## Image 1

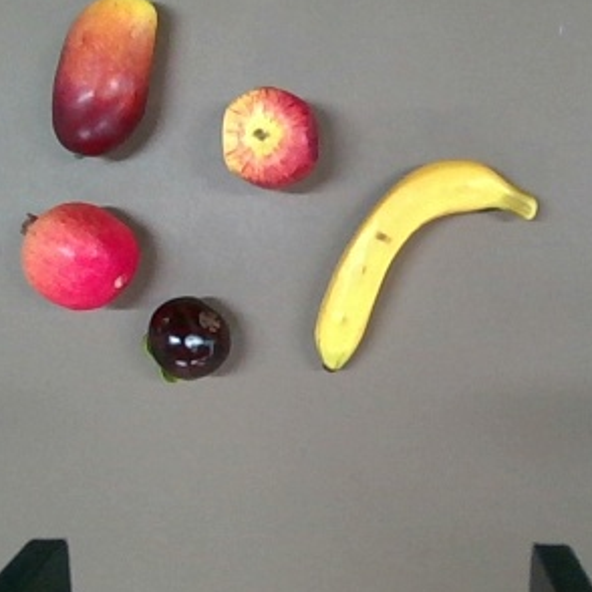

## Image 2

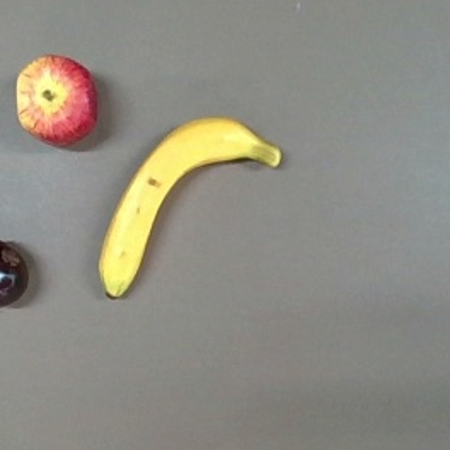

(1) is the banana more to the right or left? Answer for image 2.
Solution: left
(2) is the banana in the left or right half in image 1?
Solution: right
